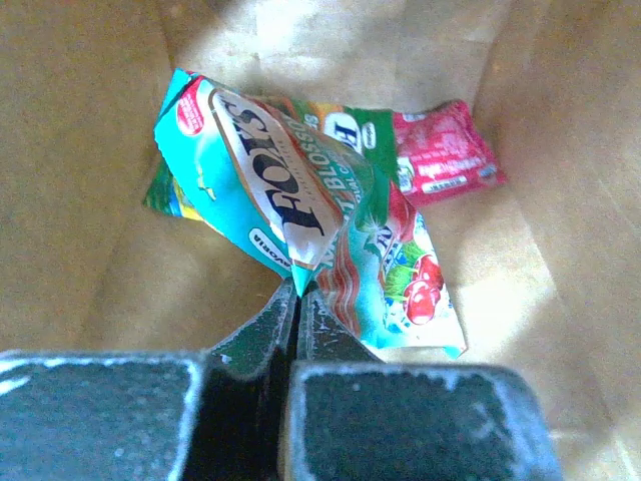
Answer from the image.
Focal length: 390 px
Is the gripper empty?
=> No, it is holding a teal packet.
Depth-wise, which is further back, the surface at (x=428, y=104) or the surface at (x=267, y=177)?
=> The surface at (x=428, y=104)
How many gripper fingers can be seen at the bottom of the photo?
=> There are two gripper fingers.
Is distance camera to the pink pack at (x=445, y=155) smaller than 71 centimetres? (Y/N)
=> Y
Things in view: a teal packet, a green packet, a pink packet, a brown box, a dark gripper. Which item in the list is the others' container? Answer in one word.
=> Box
